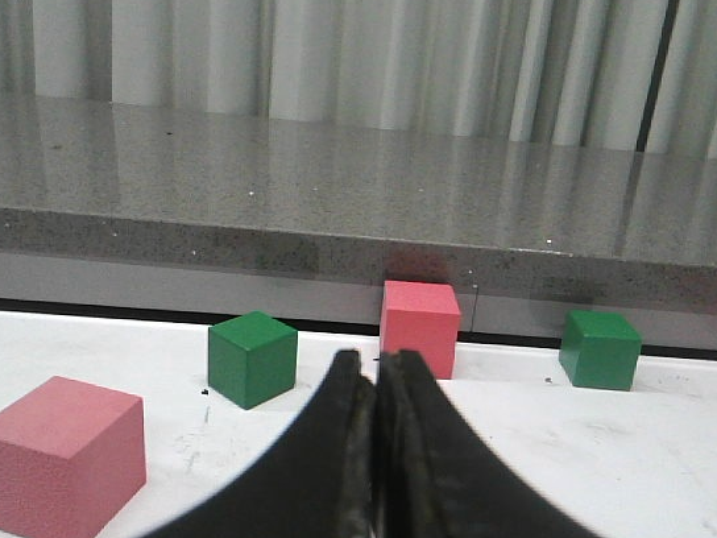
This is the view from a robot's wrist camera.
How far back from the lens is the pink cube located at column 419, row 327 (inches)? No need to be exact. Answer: 20 inches
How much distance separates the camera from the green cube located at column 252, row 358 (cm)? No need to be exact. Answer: 46 centimeters
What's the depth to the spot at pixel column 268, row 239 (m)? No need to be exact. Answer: 0.57 meters
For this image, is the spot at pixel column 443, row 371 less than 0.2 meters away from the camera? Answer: no
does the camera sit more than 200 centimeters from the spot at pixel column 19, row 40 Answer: no
